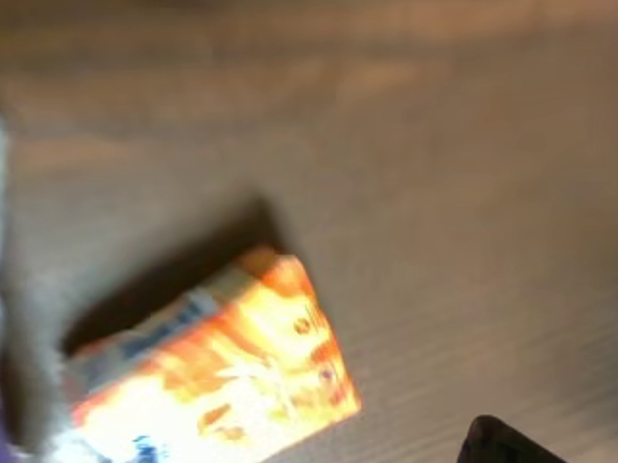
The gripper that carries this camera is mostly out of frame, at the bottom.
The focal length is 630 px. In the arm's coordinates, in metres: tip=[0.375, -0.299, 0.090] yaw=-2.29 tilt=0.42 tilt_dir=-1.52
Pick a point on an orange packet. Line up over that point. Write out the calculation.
Orange packet: at (209, 386)
Spot straight below the gripper: (114, 292)
Offset right in the image: about 0.019 m
Offset up in the image: about -0.019 m
Image right, in the arm's axes = (cos(yaw), sin(yaw)) = (cos(-2.29), sin(-2.29)) = (-0.659, -0.752)
Image up, in the arm's axes = (-sin(yaw), cos(yaw)) = (0.752, -0.659)
Move = offset right * image right + offset up * image up = 0.019 * (-0.659, -0.752) + (-0.019) * (0.752, -0.659) = (-0.027, -0.002) m
Target = tip + move = (0.375, -0.299) + (-0.027, -0.002) = (0.348, -0.301) m
Distance to move = sqrt((-0.027)^2 + (-0.002)^2) = 0.027 m
Already lined up (within 0.02 m)? 0.027 >= 0.02, so no
